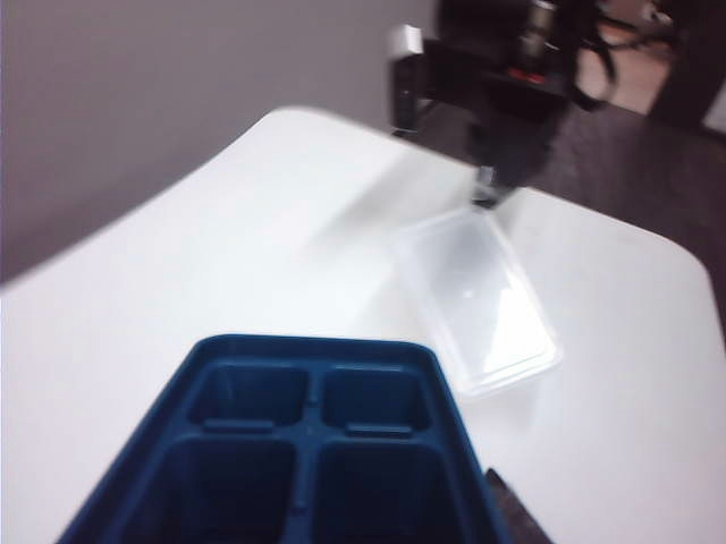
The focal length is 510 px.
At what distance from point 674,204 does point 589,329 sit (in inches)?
81.64

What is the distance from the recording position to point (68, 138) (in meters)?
0.67

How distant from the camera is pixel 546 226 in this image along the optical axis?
1.566 ft

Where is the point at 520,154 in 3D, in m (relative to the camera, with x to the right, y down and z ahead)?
(0.094, -0.076, 0.331)

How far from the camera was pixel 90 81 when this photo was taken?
66.0cm

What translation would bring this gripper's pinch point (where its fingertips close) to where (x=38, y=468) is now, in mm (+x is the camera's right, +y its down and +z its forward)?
(-134, 46, 126)

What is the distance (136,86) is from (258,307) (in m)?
0.56

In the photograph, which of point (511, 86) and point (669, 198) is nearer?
point (511, 86)

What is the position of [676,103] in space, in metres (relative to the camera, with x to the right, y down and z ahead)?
(1.566, -0.875, 2.664)

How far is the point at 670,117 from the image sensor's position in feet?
8.83

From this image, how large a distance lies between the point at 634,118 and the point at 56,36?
2995mm

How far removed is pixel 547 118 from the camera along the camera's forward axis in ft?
1.03

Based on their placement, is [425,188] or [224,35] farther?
[224,35]

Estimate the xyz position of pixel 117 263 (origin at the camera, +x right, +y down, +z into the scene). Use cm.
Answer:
(-16.7, -0.6, 33.8)

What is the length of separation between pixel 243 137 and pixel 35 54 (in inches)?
11.30

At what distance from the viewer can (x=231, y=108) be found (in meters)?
0.93

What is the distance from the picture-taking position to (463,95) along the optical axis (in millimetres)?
339

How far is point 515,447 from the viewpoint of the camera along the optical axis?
280 mm

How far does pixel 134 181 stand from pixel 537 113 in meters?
0.68

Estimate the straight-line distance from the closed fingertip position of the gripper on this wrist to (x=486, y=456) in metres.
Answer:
0.20

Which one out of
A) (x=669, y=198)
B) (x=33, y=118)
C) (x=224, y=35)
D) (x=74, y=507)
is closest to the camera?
(x=74, y=507)

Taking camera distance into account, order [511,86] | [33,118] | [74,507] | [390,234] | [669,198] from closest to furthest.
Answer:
1. [74,507]
2. [511,86]
3. [390,234]
4. [33,118]
5. [669,198]

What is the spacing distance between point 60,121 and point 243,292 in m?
0.48

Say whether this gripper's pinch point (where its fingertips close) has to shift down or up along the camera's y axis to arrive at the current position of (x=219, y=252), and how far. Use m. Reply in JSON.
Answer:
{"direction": "up", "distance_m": 0.053}

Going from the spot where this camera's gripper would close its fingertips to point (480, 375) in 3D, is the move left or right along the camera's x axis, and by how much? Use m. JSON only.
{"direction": "right", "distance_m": 0.074}

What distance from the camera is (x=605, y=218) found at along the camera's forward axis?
51.1 cm

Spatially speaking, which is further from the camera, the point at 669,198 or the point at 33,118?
the point at 669,198
